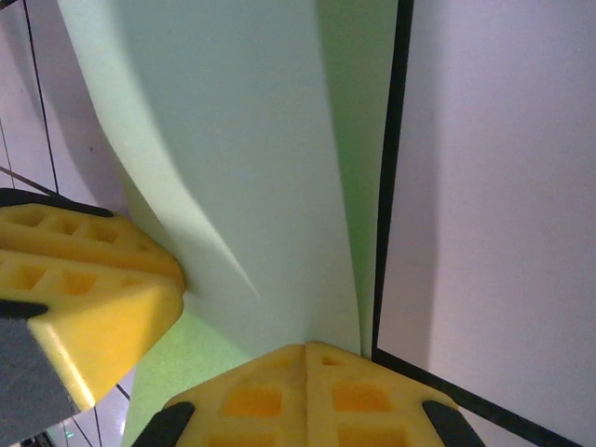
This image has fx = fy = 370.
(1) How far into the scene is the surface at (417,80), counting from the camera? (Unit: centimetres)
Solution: 6.2 centimetres
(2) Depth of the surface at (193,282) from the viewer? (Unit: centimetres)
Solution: 12.3 centimetres
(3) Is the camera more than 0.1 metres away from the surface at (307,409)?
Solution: No
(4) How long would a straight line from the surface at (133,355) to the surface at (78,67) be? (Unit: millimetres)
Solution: 119 millimetres
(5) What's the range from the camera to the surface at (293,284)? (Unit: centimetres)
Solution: 9.2 centimetres
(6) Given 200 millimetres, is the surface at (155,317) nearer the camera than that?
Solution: Yes
